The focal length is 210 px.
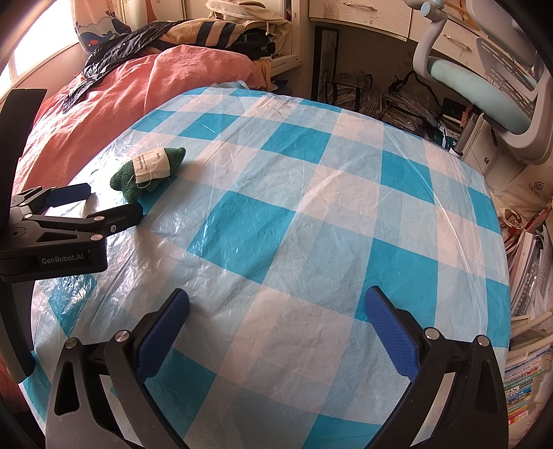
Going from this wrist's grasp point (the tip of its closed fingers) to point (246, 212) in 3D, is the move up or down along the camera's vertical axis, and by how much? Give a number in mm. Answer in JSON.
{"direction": "up", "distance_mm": 50}

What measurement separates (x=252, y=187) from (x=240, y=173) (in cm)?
1.9

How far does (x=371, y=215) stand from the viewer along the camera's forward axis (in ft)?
0.465

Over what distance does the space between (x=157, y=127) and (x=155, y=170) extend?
0.135 metres

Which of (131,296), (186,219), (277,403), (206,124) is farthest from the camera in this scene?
(206,124)

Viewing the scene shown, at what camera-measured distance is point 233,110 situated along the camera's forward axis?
0.766 feet

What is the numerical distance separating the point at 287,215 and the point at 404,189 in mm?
107

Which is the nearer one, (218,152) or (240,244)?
(240,244)

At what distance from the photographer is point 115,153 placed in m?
0.200

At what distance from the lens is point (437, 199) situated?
14.9 cm

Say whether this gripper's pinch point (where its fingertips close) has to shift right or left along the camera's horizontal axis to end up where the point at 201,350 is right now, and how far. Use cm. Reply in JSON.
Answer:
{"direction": "left", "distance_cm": 4.0}

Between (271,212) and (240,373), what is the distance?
0.332 feet

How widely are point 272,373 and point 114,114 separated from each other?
15.58 inches

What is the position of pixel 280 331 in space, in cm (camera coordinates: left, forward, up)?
(-0.2, 10.1, -5.1)

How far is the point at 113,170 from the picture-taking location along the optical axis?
0.181 m

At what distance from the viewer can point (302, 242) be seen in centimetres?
13.0

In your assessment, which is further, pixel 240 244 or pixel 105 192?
pixel 105 192

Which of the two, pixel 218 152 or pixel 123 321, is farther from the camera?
pixel 218 152

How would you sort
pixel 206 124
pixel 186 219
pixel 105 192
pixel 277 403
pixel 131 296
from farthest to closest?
1. pixel 206 124
2. pixel 105 192
3. pixel 186 219
4. pixel 131 296
5. pixel 277 403

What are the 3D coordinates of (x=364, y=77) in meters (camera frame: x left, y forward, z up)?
(-0.538, 0.958, 0.945)

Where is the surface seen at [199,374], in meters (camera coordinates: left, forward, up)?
(0.040, 0.087, -0.074)

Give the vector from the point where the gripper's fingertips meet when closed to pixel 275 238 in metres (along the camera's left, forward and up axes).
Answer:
(0.001, 0.003, 0.033)

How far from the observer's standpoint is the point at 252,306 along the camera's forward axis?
4.27 inches

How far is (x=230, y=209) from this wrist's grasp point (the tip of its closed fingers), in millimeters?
65

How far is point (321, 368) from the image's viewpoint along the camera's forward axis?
89mm

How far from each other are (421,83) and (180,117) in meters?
1.358

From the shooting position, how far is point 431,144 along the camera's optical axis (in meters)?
0.199
